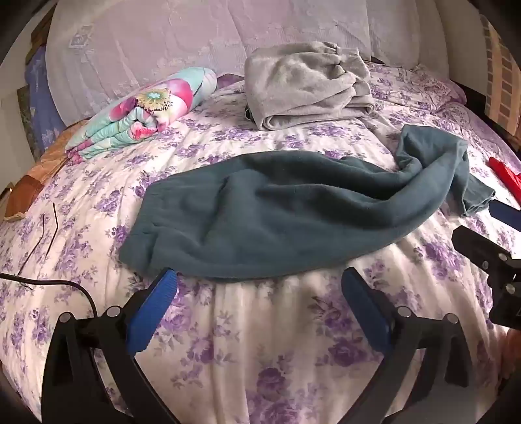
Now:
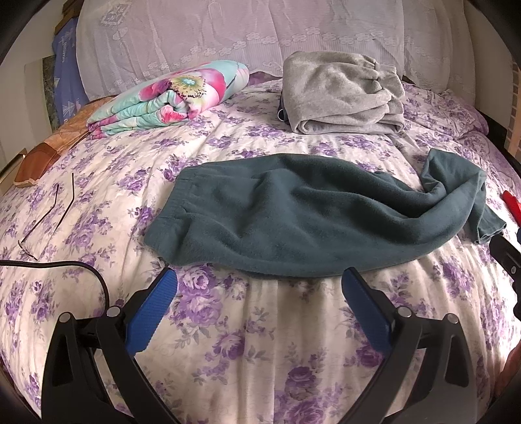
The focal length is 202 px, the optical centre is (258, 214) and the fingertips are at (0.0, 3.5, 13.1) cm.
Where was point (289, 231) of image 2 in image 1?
[251, 232]
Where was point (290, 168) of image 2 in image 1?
[254, 168]
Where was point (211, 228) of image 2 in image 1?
[174, 240]
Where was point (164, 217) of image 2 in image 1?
[135, 234]
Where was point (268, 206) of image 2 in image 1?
[228, 210]
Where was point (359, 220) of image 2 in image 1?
[324, 210]
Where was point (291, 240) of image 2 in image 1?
[254, 241]
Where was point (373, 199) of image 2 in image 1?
[337, 186]
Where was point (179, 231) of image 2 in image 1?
[148, 246]
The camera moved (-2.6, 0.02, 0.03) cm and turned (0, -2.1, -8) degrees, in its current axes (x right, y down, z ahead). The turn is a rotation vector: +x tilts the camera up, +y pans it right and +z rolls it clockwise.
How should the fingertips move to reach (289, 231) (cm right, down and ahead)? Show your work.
Same point in image 1: (251, 232)
Lens distortion: small
Corrected for the turn = (251, 232) rotated by (0, 2.1, 8) degrees = (256, 231)
Disparity in x = 256 - 289 = -33 px
Pixels from centre = 256 - 258 = -2 px
Depth = (focal length * move right - pixels from centre * move ahead) / disparity = (202 * (-2.6) - (-2) * 0.03) / (-33) = (-525.2 - (-0.06)) / (-33) = -525.14 / (-33) = 15.9 cm
Right of the camera = (x - centre x) * depth / focal length = (289 - 258) * 15.9 / 202 = 2.4 cm
Down from the camera = (y - centre y) * depth / focal length = (231 - 214) * 15.9 / 202 = 1.3 cm
From the fingertips = (right, down, depth) - fingertips = (2.4, 1.3, 15.9) - (0.0, 3.5, 13.1) = (2.4, -2.2, 2.8) cm
Between the fingers? no
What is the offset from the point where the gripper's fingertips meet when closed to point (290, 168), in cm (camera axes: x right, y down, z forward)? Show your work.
Same point in image 1: (254, 168)
Lens distortion: too large to triangulate
Depth by eye ~ 22.1 cm
Right of the camera = (x - centre x) * depth / focal length = (290 - 258) * 22.1 / 202 = 3.5 cm
Down from the camera = (y - centre y) * depth / focal length = (168 - 214) * 22.1 / 202 = -5.0 cm
From the fingertips = (right, down, depth) - fingertips = (3.5, -5.0, 22.1) - (0.0, 3.5, 13.1) = (3.5, -8.5, 9.0) cm
Between the fingers? no
